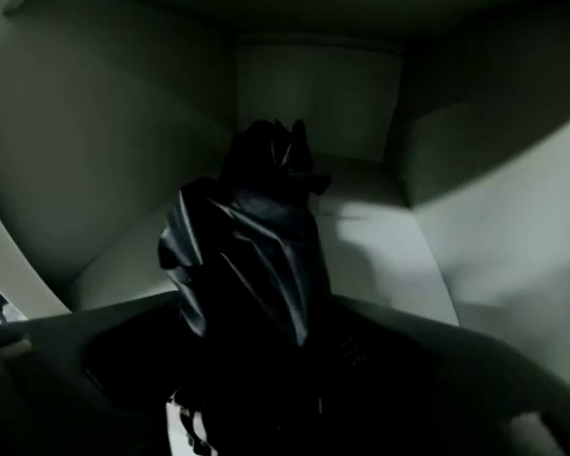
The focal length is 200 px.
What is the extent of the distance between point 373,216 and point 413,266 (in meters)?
0.076

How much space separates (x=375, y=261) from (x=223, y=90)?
0.294 meters

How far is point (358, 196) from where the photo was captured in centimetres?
26.5

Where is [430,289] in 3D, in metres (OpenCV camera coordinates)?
(0.125, 0.055, 0.160)

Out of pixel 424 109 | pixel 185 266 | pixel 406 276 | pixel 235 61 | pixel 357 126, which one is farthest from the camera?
pixel 357 126

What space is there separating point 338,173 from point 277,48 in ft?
0.760

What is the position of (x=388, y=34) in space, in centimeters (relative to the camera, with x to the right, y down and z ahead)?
(15.1, -25.1, 19.3)

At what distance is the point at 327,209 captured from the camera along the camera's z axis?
236 millimetres

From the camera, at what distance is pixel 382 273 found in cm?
17.1

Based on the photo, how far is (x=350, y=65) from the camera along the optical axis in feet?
0.871

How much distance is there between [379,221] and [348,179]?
97 millimetres

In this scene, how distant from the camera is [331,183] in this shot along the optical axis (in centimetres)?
28.5

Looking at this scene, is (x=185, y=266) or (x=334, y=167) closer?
(x=185, y=266)

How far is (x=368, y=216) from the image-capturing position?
233 millimetres

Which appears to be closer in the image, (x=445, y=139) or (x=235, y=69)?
(x=445, y=139)

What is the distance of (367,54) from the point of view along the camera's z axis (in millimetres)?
250

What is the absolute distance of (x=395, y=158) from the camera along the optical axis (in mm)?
301

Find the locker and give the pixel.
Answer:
(95, 128)
